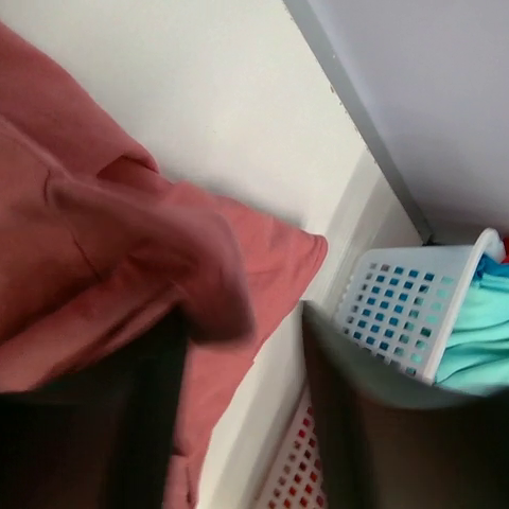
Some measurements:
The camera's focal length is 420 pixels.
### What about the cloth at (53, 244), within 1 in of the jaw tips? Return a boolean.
false

